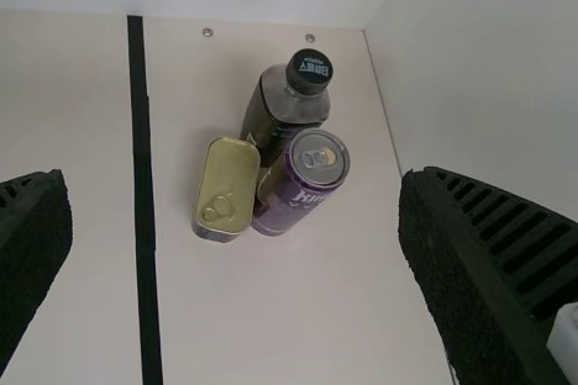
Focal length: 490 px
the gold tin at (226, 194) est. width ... 5.4 cm
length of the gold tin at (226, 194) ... 10.4 cm
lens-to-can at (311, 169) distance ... 40.0 cm
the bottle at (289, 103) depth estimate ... 44.7 cm
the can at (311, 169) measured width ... 5.2 cm
